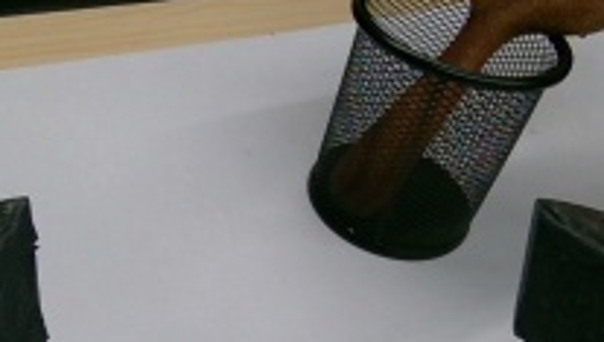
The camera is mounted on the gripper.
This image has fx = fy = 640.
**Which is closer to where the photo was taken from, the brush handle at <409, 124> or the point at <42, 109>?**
the brush handle at <409, 124>

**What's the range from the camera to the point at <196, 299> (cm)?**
25.4 centimetres

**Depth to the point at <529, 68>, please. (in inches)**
11.2 inches

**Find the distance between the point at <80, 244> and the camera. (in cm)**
26.3 centimetres

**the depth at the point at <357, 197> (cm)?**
29.0 centimetres

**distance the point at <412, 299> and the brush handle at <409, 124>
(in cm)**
7.9 centimetres

